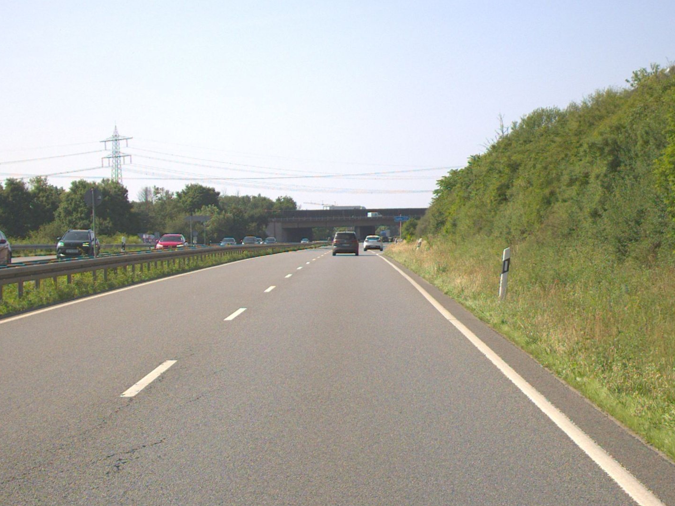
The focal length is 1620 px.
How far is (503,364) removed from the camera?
57.8 ft

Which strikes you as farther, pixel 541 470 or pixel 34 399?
pixel 34 399

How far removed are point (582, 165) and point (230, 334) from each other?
31.2m

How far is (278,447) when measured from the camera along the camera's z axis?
36.6 feet

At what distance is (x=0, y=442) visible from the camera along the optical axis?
37.1 feet

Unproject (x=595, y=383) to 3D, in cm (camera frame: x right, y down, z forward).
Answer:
(236, 119, 1478)

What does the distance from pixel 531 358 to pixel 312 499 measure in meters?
9.70

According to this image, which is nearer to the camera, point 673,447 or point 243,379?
point 673,447

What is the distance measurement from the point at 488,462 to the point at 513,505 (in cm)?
167

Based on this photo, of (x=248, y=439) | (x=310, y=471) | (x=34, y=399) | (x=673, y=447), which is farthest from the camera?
(x=34, y=399)

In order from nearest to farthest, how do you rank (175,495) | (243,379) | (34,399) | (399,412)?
(175,495) < (399,412) < (34,399) < (243,379)

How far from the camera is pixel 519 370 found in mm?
16996

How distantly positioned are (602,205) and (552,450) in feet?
100

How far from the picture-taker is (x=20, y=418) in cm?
1276

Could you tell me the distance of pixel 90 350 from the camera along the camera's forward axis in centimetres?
1976

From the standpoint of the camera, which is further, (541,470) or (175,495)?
(541,470)

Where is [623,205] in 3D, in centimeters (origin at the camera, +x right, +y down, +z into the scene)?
(679, -112, 3826)

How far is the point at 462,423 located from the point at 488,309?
619 inches

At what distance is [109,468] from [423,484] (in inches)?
80.1

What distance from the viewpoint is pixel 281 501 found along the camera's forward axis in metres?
8.90

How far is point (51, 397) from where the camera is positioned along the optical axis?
46.7ft

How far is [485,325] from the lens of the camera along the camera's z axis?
2463 cm

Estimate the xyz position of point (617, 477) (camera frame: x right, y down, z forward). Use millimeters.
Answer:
(1686, 1342, 9697)
